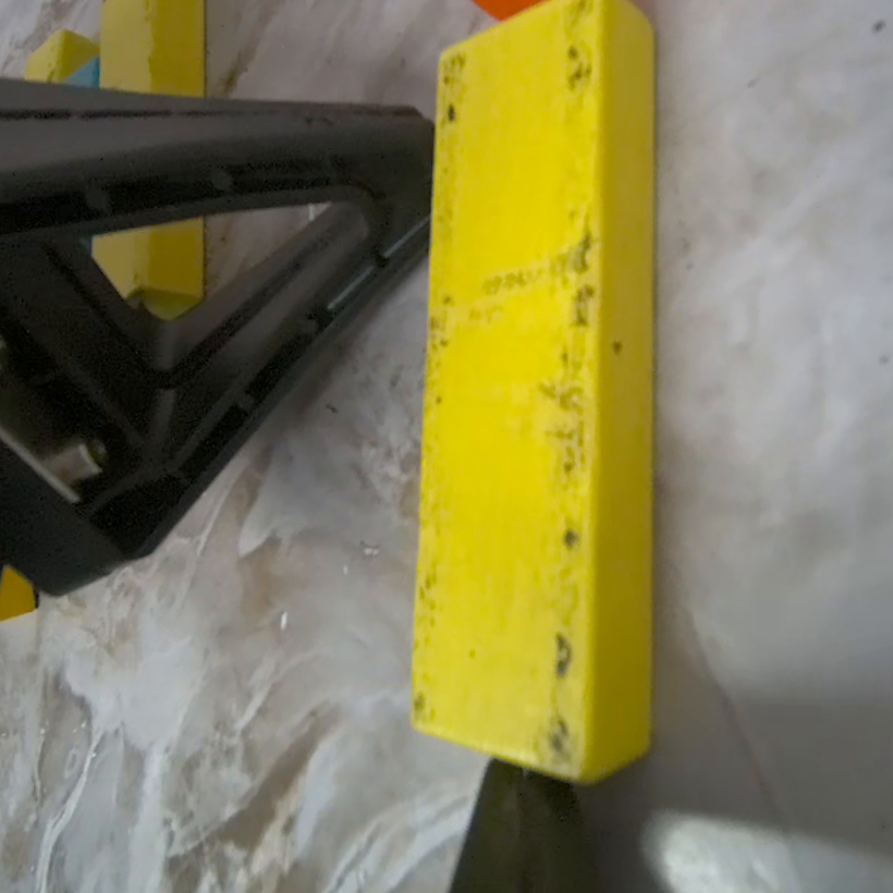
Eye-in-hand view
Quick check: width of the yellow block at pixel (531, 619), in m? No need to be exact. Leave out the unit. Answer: 0.03
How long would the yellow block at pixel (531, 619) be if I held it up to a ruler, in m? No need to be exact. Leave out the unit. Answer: 0.09
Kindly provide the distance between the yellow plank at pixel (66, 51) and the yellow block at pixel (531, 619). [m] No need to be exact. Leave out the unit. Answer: 0.22
